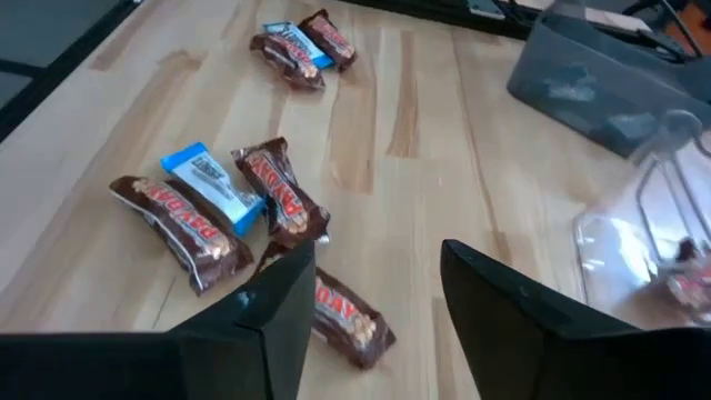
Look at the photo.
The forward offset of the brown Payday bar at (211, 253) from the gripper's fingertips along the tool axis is 9.3 centimeters.
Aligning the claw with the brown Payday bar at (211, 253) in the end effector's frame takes 9.5 centimeters left and 5.1 centimeters down.
